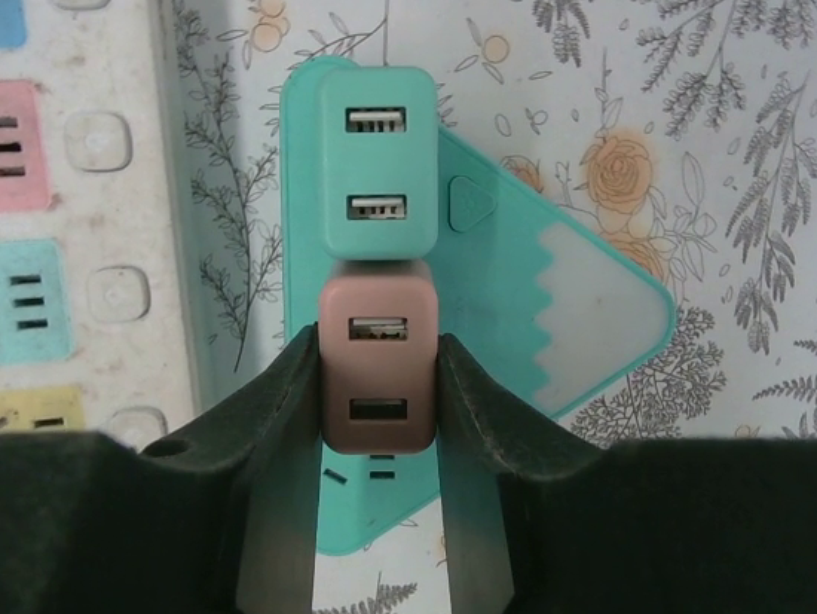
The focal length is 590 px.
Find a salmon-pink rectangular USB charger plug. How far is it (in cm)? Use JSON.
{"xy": [378, 311], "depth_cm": 12.3}
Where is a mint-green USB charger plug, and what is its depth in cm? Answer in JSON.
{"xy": [378, 167], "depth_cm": 12.0}
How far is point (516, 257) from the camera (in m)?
0.168
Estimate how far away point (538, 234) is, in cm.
16.8
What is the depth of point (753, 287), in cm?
23.4
